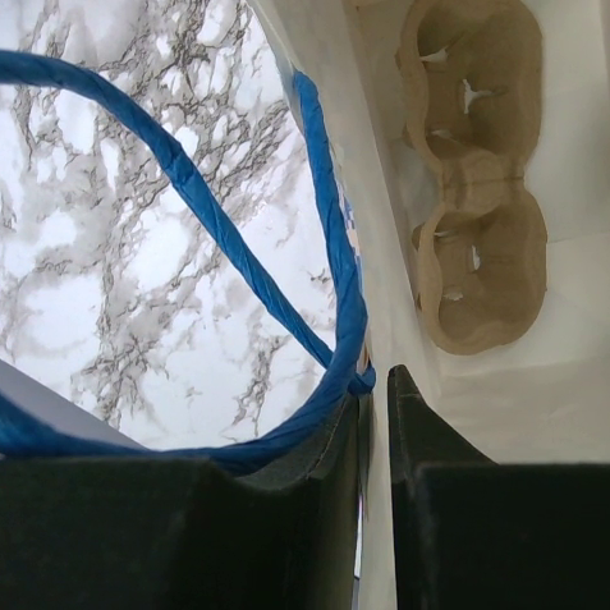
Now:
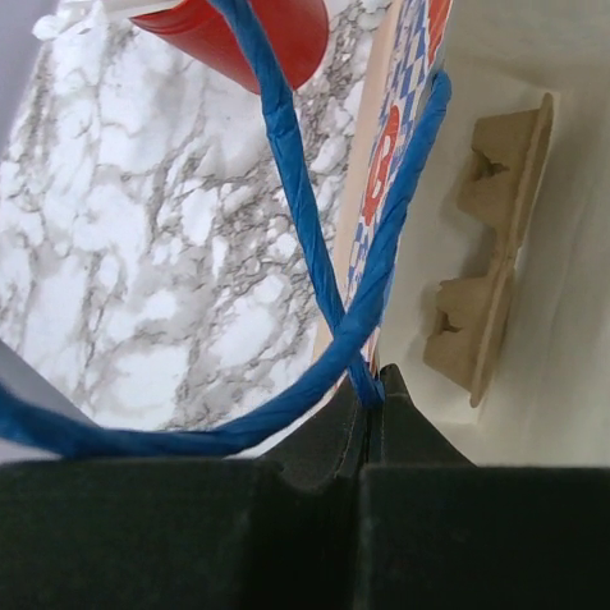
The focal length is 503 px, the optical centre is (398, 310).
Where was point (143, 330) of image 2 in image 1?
[46, 261]
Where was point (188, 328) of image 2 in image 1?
[95, 252]
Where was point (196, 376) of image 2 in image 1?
[115, 305]
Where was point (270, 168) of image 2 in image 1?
[149, 46]
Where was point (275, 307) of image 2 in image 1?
[187, 216]
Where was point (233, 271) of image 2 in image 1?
[132, 180]
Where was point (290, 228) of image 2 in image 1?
[187, 119]
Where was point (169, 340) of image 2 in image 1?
[77, 269]
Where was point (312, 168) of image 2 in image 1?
[200, 40]
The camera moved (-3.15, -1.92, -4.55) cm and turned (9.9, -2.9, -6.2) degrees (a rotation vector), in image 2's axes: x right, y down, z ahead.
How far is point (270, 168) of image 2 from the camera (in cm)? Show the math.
Same point in image 1: (149, 46)
Lens distortion: small
Corrected for the turn = (149, 46) rotated by (-9.9, 2.9, 6.2) degrees = (219, 132)
Parallax in x = 219 - 270 = -51 px
Pixels from centre = 219 - 398 = -179 px
Depth = (focal length * move right - pixels from centre * move ahead) / parallax = (503 * (-3.15) - (-179) * (-4.55)) / (-51) = (-1584.45 - 814.45) / (-51) = -2398.9 / (-51) = 47.0 cm
